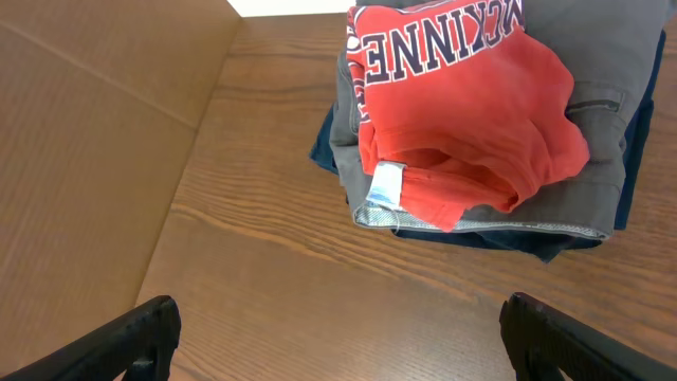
> For the fingertips to meet the grey garment @ column 600, row 33, what sideways, vertical and forward/back shift is required?
A. left 20 cm, down 7 cm and forward 23 cm B. right 20 cm, up 7 cm and forward 23 cm C. left 20 cm, up 7 cm and forward 23 cm D. right 20 cm, down 7 cm and forward 23 cm
B
> How far to go forward till I'm level with the small tag @ column 386, row 183?
A. 40 cm B. 18 cm
B
> For alignment with the small tag @ column 386, row 183, would you move the gripper left or right?
A. right B. left
A
